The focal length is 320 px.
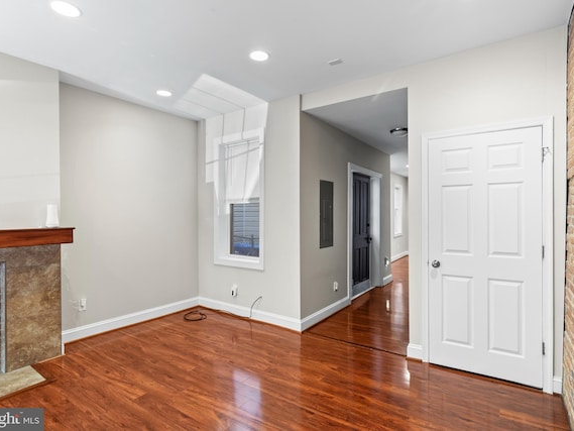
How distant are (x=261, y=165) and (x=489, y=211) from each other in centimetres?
254

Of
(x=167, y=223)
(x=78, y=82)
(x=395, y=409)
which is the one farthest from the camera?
(x=167, y=223)

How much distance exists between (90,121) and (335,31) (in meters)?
2.80

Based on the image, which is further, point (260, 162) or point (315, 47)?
point (260, 162)

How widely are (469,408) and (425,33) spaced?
2.75m

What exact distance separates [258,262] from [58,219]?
7.04 feet

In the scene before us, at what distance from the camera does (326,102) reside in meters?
3.58

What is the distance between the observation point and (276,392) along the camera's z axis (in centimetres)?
247

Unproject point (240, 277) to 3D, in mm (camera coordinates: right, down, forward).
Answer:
(-608, 813, 4314)

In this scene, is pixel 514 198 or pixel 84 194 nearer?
pixel 514 198

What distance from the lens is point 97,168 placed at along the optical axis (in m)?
3.70

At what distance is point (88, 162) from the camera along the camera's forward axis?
11.9ft

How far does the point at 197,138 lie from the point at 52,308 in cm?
275

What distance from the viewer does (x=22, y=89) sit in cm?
292

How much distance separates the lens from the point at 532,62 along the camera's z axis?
244 cm

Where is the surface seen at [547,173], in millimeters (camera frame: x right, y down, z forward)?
(1938, -316, 2356)

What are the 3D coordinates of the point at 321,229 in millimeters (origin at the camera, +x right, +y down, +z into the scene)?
(446, 181, 4164)

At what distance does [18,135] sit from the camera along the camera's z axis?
2897mm

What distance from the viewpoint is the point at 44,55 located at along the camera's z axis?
2.83 meters

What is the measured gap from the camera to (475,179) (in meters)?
2.64

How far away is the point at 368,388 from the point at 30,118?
12.1ft

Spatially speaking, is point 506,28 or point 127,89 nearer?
point 506,28

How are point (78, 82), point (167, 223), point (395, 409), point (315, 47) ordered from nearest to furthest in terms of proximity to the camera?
point (395, 409) < point (315, 47) < point (78, 82) < point (167, 223)
